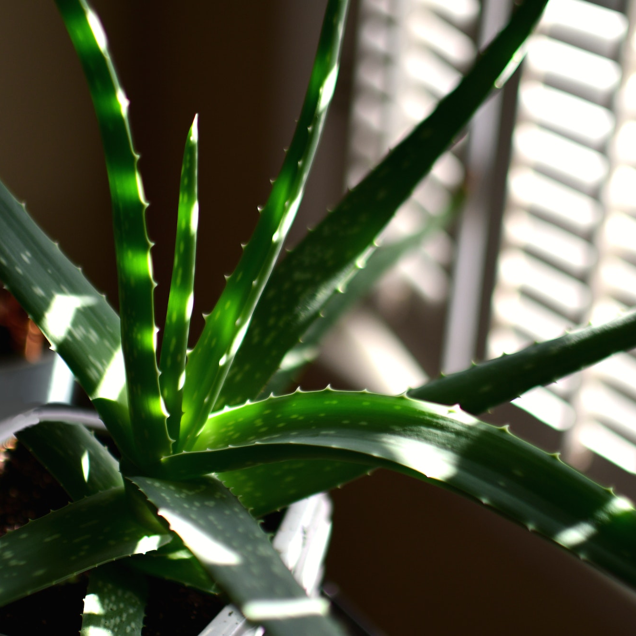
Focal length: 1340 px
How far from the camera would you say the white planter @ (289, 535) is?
Estimated at 44.8 cm.

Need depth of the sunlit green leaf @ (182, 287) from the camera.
42.8 cm from the camera.

